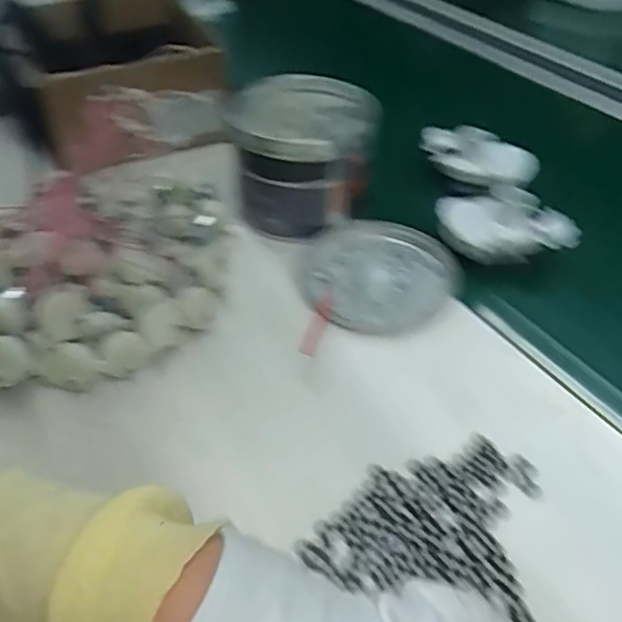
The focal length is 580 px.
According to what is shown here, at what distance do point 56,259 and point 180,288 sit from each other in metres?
0.093

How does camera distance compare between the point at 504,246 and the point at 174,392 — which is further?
the point at 504,246

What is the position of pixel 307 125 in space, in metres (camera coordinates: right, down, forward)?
(-0.003, -0.188, 0.584)

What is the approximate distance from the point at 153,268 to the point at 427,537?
28.2 cm

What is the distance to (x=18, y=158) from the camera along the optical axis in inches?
28.42

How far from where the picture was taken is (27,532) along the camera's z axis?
21.8cm

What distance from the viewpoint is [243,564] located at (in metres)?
0.200

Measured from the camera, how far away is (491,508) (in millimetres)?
353

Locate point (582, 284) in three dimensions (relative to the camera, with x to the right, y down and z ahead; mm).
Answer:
(409, -39, 872)

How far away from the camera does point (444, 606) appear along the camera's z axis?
235 mm

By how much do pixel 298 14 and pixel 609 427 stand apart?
901 mm

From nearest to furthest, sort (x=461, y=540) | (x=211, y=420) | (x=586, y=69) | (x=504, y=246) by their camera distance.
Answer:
(x=461, y=540) < (x=211, y=420) < (x=504, y=246) < (x=586, y=69)

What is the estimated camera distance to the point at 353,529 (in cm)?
34.2

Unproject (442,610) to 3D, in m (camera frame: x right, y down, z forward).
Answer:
(0.053, 0.121, 0.234)

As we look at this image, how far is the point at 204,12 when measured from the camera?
95.0 centimetres

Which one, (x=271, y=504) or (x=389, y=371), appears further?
(x=389, y=371)

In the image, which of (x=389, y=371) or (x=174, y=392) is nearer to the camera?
(x=174, y=392)

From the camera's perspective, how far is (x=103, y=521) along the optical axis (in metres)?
0.211

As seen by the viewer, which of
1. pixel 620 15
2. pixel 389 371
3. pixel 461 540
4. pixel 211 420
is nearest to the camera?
pixel 461 540

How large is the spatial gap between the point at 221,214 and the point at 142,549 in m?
0.369

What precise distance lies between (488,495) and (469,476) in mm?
17

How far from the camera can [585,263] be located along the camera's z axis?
0.870 metres

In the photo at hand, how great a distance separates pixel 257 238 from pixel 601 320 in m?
0.609
